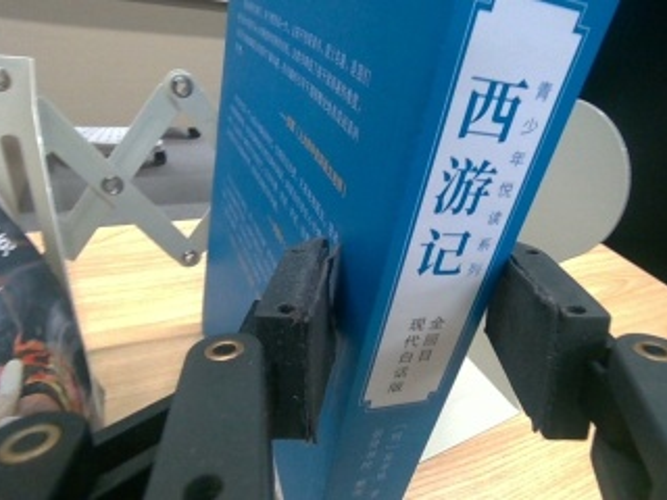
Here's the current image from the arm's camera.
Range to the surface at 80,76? 122.2 centimetres
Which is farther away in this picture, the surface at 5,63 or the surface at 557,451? the surface at 557,451
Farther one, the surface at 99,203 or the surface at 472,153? the surface at 99,203
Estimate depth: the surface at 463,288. 8.6 centimetres
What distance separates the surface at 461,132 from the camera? 6.9 centimetres
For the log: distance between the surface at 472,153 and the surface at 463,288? 2.7 centimetres
